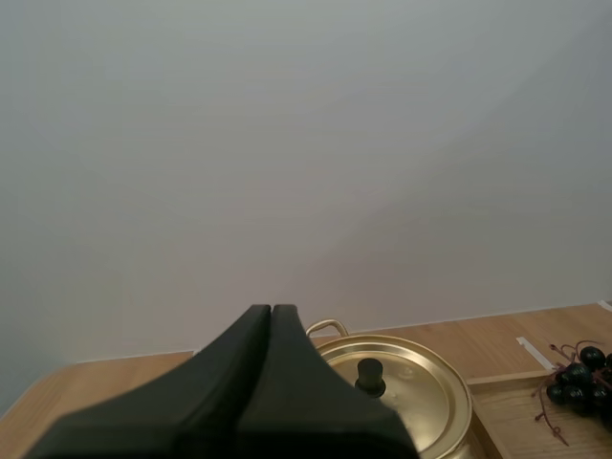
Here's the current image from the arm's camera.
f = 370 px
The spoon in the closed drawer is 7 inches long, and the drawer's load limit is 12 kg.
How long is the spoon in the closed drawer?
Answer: The spoon in the closed drawer is 7 inches long.
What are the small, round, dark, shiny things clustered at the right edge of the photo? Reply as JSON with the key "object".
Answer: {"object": "dark grapes, possibly artificial"}
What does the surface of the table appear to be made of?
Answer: Light brown wood
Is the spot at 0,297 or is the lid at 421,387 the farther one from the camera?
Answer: The spot at 0,297
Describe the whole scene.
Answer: A wooden table stands in front of a plain, pale grey wall. A gold-coloured pot with its lid on sits partly behind the dark gripper, and a shallow wooden tray with a bunch of dark round fruit is to the right. The lighting is rather dim.
